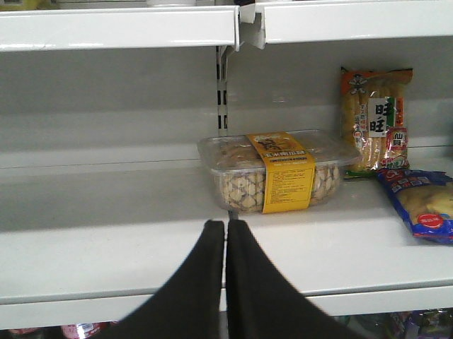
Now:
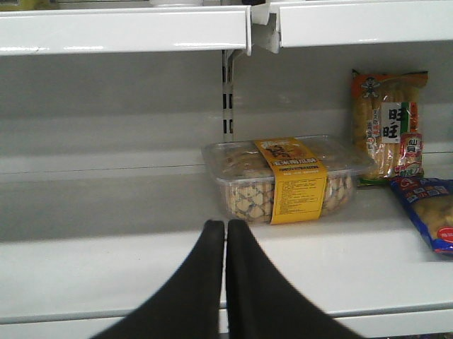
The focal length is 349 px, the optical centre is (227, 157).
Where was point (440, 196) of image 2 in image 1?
[422, 186]
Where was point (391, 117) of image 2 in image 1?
[377, 112]
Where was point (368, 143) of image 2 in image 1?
[356, 137]
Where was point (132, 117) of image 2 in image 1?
[129, 113]
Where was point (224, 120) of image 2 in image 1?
[219, 116]
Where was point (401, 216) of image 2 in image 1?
[386, 205]
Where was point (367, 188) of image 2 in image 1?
[355, 180]
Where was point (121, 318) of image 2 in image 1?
[121, 298]
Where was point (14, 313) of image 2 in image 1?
[20, 294]
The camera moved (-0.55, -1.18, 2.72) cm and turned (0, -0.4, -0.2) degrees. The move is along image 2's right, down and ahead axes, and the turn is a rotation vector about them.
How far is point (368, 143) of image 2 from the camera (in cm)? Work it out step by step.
In image 1: (356, 137)
Lens distortion: small
Without the rotation = (356, 137) rotated by (0, 0.4, 0.2) degrees = (359, 137)
Disparity in x = 359 − 368 = -9 px, too small to triangulate
Estimated depth ≈ 61.8 cm
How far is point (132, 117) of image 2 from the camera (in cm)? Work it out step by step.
In image 1: (129, 113)
Lens distortion: small
Without the rotation = (129, 113) rotated by (0, 0.4, 0.2) degrees = (132, 113)
Disparity in y = 113 − 117 = -4 px, too small to triangulate
Estimated depth ≈ 65.8 cm
